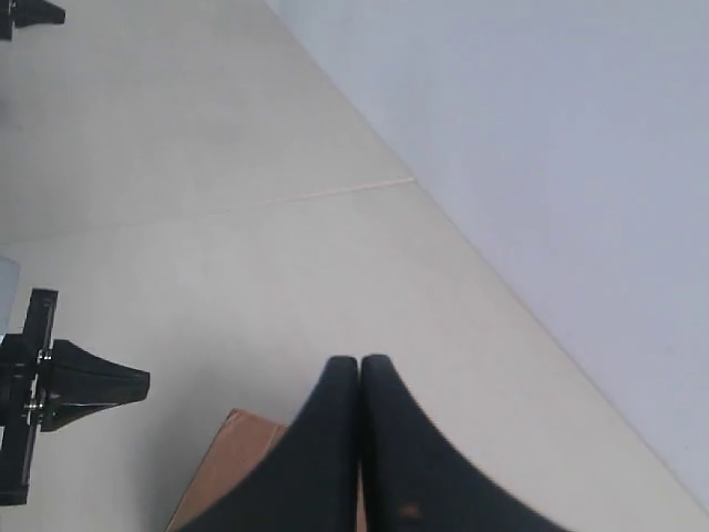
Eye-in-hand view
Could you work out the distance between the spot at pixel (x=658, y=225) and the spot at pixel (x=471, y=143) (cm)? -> 30.1
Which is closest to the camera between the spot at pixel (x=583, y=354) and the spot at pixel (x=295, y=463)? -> spot at pixel (x=295, y=463)
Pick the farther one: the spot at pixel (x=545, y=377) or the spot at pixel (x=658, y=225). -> spot at pixel (x=545, y=377)
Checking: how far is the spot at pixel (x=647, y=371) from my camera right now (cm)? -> 64.6
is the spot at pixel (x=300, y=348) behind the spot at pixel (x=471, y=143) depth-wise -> Nope
